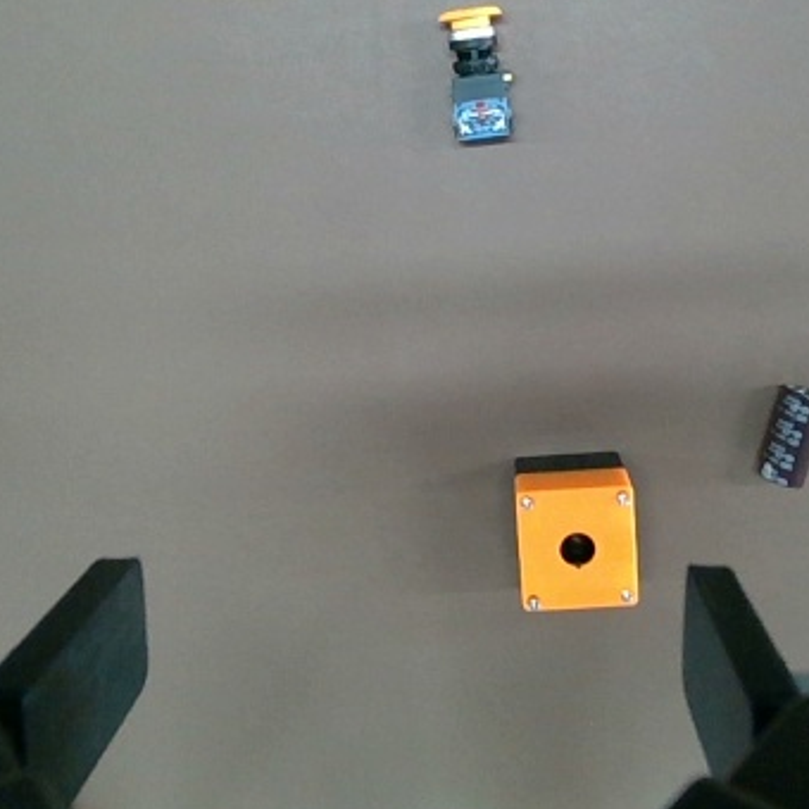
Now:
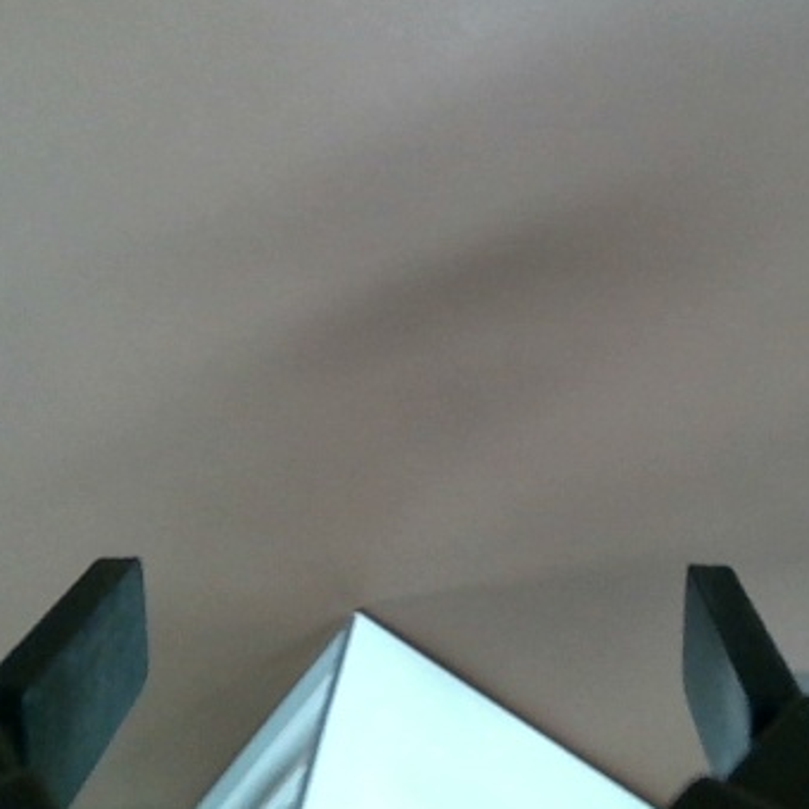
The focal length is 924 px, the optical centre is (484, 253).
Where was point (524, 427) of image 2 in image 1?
[42, 417]
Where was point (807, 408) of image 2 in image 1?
[254, 480]
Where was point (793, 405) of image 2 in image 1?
[244, 474]
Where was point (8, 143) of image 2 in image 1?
out of view
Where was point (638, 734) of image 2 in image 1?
hidden
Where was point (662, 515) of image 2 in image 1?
[124, 525]
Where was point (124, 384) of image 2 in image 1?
out of view
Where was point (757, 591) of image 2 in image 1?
[178, 614]
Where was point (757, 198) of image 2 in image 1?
[262, 310]
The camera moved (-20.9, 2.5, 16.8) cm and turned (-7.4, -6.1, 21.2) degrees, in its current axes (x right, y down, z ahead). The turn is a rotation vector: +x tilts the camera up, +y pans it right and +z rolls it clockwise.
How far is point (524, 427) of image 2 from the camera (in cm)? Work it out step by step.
Same point in image 1: (42, 417)
Lens distortion: small
Without the rotation = (42, 417) rotated by (7.4, 6.1, -21.2) degrees = (225, 416)
Disparity in x = 225 - 524 = -299 px
Pixels from centre = 225 - 484 = -259 px
Depth = (focal length * move right - pixels from centre * move ahead) / disparity = (924 * (-20.9) - (-259) * 16.8) / (-299) = (-19311.6 - (-4351.2)) / (-299) = -14960.4 / (-299) = 50.0 cm
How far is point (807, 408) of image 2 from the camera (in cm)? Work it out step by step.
Same point in image 1: (254, 480)
Lens distortion: small
Without the rotation = (254, 480) rotated by (7.4, 6.1, -21.2) degrees = (430, 403)
Disparity in x = 430 - 807 = -377 px
Pixels from centre = 430 - 484 = -54 px
Depth = (focal length * move right - pixels from centre * move ahead) / disparity = (924 * (-20.9) - (-54) * 16.8) / (-377) = (-19311.6 - (-907.2)) / (-377) = -18404.4 / (-377) = 48.8 cm
